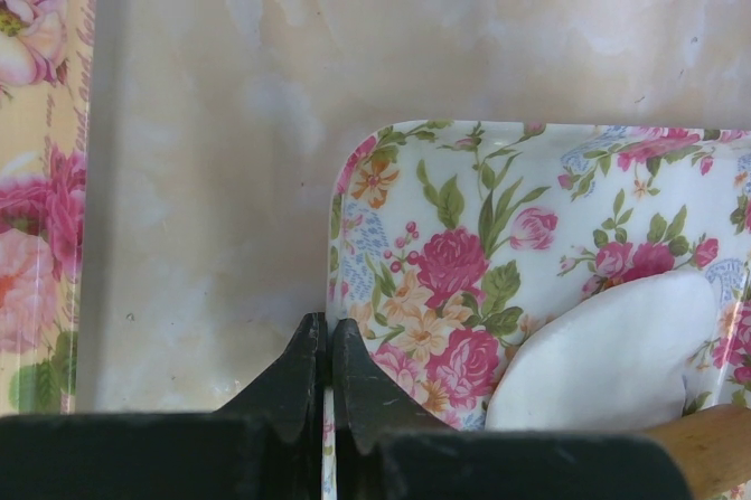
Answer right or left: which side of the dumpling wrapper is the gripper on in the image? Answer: left
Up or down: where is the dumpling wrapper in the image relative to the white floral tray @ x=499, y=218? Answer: down
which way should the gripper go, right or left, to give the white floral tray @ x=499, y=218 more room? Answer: left
